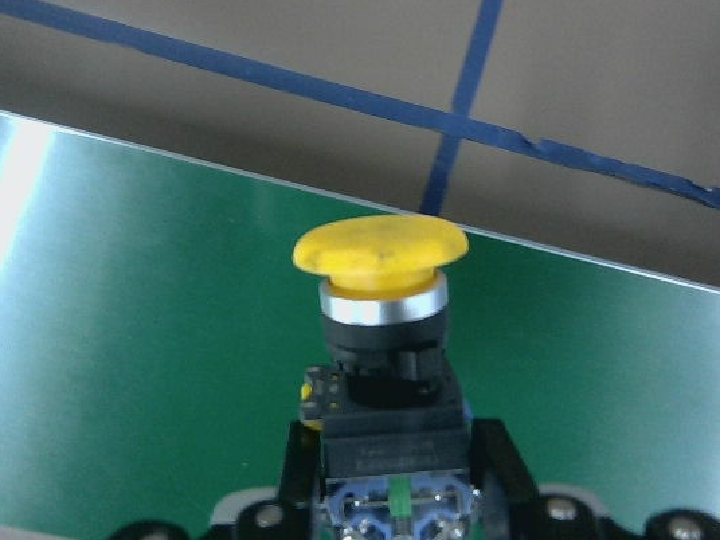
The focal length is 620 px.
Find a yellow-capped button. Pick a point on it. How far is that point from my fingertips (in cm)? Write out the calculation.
Where the fingertips would meet: at (395, 456), depth ≈ 16.0 cm
Yellow-capped button: at (375, 257), depth ≈ 14.2 cm
Forward = object depth − fingertip depth = 14.2 − 16.0 = -1.8 cm
Right of the fingertips ≈ -0.6 cm
Down from the fingertips ≈ -5.2 cm
Straight-line distance = √(forward² + right² + down²) = √((-1.8)² + (-0.6)² + (-5.2)²) = 5.5 cm
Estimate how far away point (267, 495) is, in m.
0.13
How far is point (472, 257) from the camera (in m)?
0.23
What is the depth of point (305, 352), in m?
0.23
